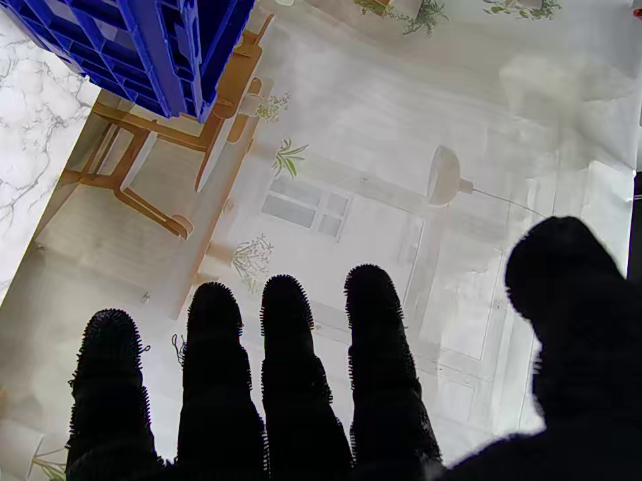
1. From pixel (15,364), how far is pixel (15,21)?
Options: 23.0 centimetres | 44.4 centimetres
44.4 centimetres
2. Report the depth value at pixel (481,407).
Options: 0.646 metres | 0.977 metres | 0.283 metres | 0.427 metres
0.646 metres
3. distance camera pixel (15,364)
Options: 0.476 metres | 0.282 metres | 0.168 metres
0.476 metres
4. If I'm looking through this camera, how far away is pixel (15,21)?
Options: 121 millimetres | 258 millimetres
258 millimetres
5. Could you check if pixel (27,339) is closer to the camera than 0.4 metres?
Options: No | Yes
No
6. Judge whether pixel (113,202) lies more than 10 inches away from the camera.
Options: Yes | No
Yes
